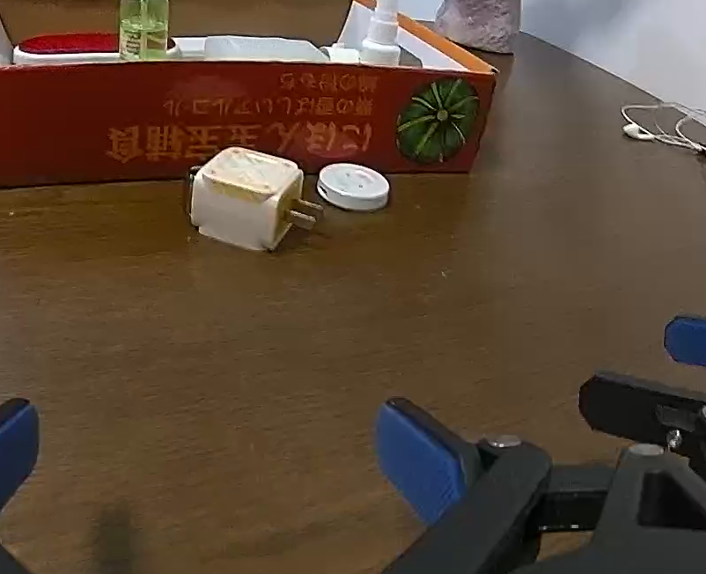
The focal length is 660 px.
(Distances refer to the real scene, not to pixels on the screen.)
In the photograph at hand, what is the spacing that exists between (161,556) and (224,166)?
0.615 ft

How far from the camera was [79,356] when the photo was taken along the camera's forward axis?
225mm

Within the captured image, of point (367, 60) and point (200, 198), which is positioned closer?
point (200, 198)

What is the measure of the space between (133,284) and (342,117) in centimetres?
15.9

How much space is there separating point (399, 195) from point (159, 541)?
0.253m

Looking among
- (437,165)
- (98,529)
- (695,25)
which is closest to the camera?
(98,529)

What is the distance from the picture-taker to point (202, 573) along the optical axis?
168 millimetres

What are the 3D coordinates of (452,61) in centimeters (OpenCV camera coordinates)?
(7.2, -14.9, 42.2)

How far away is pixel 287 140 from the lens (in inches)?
14.01

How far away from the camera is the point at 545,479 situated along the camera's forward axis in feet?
0.312

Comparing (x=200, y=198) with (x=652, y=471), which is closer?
(x=652, y=471)

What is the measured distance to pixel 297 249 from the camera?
0.311 metres

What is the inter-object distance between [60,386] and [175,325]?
0.179ft

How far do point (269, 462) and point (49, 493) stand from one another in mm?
70

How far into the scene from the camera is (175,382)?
22.6 centimetres

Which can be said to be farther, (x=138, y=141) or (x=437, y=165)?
(x=437, y=165)

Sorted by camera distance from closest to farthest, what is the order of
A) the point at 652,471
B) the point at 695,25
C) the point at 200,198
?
the point at 652,471, the point at 200,198, the point at 695,25

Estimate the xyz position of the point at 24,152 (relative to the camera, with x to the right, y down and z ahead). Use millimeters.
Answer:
(-165, -68, 299)

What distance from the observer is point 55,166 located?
31.1 cm

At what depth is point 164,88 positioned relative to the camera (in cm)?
30.8

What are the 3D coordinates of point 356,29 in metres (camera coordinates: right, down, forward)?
(0.010, -0.219, 0.536)

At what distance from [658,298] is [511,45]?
0.509m

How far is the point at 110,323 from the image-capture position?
0.244m
